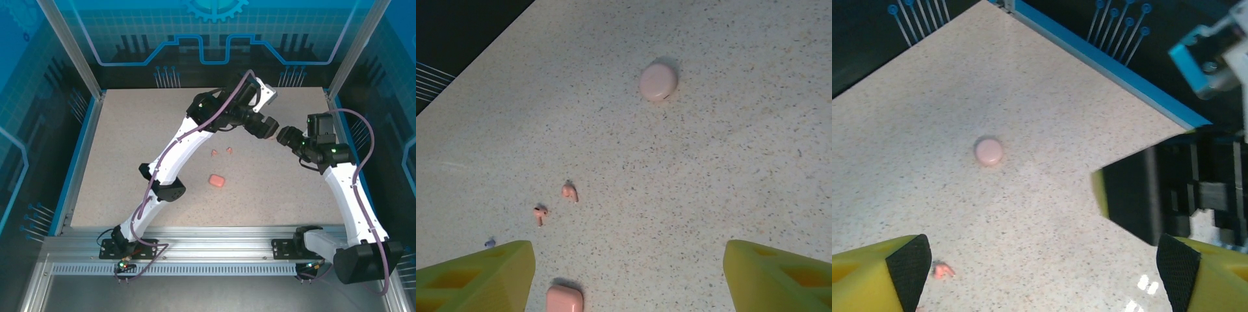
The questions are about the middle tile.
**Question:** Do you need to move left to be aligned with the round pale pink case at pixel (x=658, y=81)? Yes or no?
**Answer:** No

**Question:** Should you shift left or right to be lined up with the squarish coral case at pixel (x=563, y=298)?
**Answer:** Left

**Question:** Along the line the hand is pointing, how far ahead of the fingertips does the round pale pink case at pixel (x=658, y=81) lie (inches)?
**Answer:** 10in

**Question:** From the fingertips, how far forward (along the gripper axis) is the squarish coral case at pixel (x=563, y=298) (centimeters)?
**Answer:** 16cm

